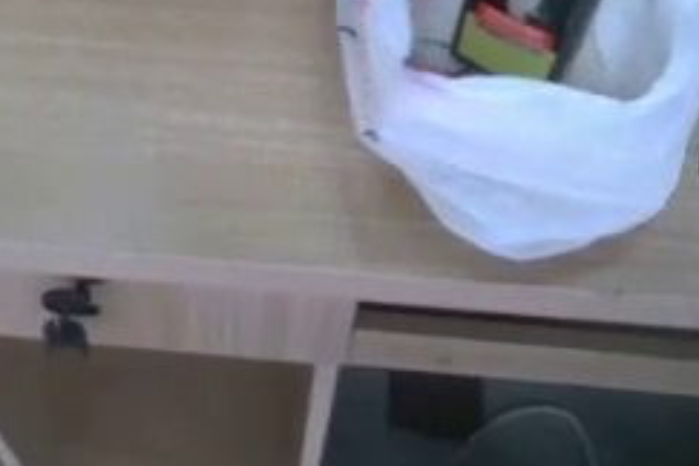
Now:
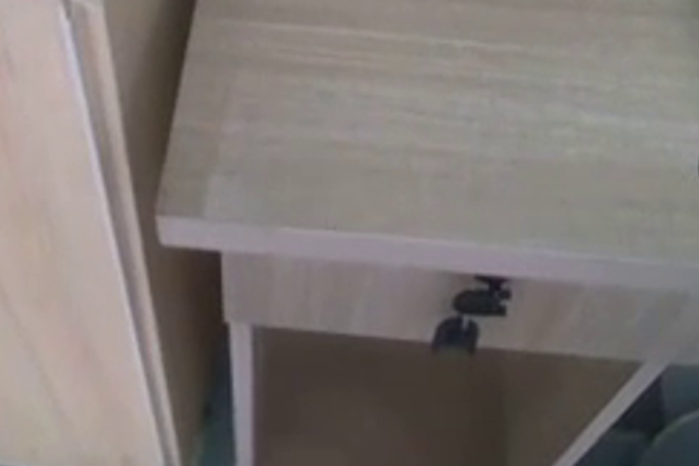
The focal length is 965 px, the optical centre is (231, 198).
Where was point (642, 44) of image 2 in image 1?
[254, 42]
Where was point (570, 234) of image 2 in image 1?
[125, 231]
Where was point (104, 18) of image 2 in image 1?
out of view
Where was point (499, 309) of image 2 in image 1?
[90, 308]
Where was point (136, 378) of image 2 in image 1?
out of view
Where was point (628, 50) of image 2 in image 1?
[238, 48]
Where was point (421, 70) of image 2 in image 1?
[21, 70]
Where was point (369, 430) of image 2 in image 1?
[164, 432]
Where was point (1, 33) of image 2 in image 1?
out of view
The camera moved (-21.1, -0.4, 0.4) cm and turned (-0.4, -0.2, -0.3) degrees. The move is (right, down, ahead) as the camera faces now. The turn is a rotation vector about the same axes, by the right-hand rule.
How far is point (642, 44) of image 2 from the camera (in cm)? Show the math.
Same point in image 1: (254, 42)
Lens distortion: small
Corrected for the turn = (254, 42) rotated by (0.4, 0.2, 0.3) degrees = (258, 35)
Parallax in x = 258 - 642 = -384 px
Pixels from centre = 258 - 231 = 27 px
Depth = (focal length · move right - pixels from centre · move ahead) / parallax = (965 · (-21.1) - 27 · 0.4) / (-384) = (-20361.5 - 10.8) / (-384) = -20372.3 / (-384) = 53.1 cm
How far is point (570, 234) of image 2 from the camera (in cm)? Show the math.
Same point in image 1: (125, 231)
Lens distortion: small
Corrected for the turn = (125, 231) rotated by (0.4, 0.2, 0.3) degrees = (128, 224)
Parallax in x = 128 - 570 = -442 px
Pixels from centre = 128 - 231 = -103 px
Depth = (focal length · move right - pixels from centre · move ahead) / parallax = (965 · (-21.1) - (-103) · 0.4) / (-442) = (-20361.5 - (-41.2)) / (-442) = -20320.3 / (-442) = 46.0 cm
